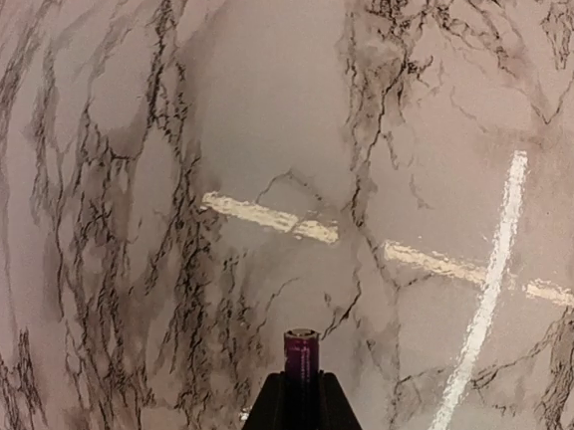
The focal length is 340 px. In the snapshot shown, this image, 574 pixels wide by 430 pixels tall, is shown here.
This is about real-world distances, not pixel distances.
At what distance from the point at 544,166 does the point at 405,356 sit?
10.1cm

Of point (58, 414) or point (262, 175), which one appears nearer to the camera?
point (262, 175)

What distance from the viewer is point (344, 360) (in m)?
0.128

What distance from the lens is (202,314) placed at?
5.60 inches

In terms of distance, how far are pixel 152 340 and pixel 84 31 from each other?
0.195m

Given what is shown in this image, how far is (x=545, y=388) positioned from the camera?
107mm

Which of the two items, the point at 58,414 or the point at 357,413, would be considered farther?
the point at 58,414

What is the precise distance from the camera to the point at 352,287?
0.425ft

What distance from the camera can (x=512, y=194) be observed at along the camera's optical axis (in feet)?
0.384

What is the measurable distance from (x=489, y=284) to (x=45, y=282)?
0.234m

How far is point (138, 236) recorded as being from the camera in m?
0.151

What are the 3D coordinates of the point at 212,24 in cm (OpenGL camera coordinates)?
(-3.8, 9.7, -15.0)

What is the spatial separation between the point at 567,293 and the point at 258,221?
14.1 centimetres

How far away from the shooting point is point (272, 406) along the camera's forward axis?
7.3cm

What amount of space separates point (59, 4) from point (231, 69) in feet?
0.591

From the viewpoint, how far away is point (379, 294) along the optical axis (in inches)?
5.00

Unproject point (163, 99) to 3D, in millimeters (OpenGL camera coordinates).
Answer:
(-61, 57, -153)

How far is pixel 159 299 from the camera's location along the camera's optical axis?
5.80 inches

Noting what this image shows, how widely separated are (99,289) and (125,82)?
111mm

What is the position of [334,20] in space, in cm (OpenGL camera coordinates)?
(2.1, 9.0, -13.7)

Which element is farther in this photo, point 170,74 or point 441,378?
point 170,74
